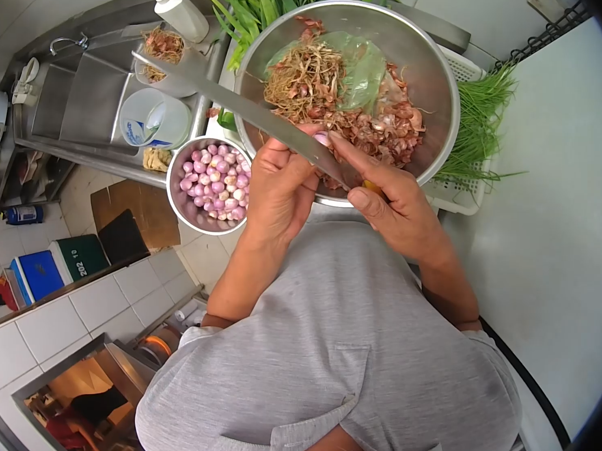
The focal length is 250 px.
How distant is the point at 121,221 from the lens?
4.982ft

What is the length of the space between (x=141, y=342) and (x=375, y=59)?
1.261m

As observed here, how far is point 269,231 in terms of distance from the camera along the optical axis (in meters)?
0.272

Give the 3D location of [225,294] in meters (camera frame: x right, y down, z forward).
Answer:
(-0.113, 0.107, 0.359)

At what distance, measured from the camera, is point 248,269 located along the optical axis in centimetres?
32.2

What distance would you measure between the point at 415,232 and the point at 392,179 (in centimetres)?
5.4

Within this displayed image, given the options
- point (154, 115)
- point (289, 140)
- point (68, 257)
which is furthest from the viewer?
point (68, 257)

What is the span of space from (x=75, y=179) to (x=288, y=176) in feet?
7.060

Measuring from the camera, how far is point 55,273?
1059mm

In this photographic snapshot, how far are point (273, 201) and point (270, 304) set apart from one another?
13.7 cm

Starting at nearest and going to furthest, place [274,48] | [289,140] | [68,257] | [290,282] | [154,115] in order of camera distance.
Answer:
[289,140] → [290,282] → [274,48] → [154,115] → [68,257]

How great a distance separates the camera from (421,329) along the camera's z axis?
0.234 meters

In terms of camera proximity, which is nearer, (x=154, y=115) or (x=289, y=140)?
(x=289, y=140)

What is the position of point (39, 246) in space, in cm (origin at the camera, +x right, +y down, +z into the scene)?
(-185.6, 19.3, 103.6)

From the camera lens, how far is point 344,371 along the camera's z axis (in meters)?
0.194

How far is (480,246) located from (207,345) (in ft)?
1.746

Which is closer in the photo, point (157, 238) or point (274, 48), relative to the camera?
point (274, 48)

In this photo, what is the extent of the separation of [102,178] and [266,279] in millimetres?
1962

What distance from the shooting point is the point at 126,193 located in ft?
4.881

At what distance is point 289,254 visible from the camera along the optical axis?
40.4cm

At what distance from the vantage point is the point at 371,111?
13.77 inches

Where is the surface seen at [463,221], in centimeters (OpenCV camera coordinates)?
(39.7, -0.5, 51.2)
